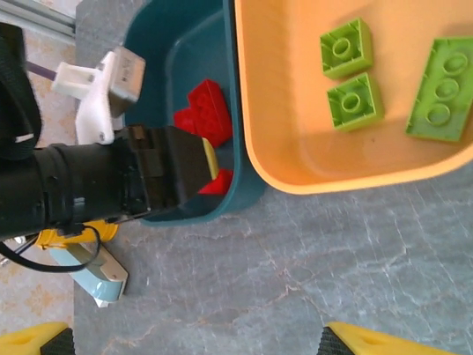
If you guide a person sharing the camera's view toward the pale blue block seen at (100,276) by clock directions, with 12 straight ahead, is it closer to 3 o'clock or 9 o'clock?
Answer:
9 o'clock
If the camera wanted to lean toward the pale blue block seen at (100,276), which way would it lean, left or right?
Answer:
Left
